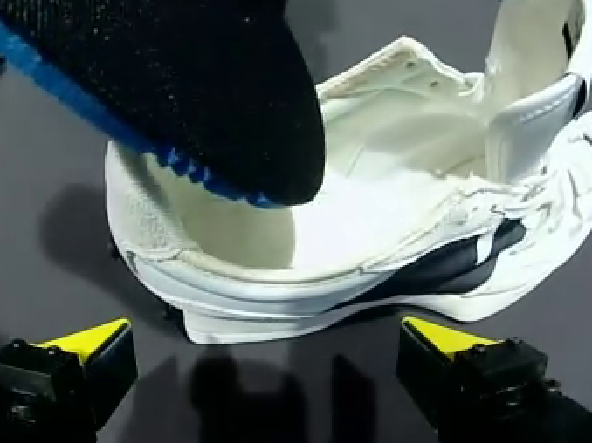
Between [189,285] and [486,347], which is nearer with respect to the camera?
[486,347]

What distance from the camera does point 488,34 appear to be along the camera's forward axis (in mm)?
315

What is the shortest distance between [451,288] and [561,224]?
75 millimetres

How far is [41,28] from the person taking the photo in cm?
3.2

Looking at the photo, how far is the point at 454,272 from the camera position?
0.473 feet

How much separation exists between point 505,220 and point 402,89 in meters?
0.073

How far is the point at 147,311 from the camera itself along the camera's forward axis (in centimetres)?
19.7

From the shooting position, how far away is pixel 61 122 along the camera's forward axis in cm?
25.6

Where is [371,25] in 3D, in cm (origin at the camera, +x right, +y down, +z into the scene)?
(7.4, -18.3, 30.9)

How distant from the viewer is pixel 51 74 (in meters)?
0.034

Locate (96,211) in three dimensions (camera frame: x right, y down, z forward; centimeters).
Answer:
(-13.2, -0.5, 22.2)

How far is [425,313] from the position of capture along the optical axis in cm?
19.9

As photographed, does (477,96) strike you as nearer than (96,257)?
Yes

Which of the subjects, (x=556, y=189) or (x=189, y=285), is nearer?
(x=189, y=285)

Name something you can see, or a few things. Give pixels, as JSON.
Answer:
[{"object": "white shoe", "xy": [418, 203]}]

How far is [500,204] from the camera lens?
0.116 m

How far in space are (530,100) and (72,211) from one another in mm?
259

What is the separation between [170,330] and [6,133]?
0.242 metres
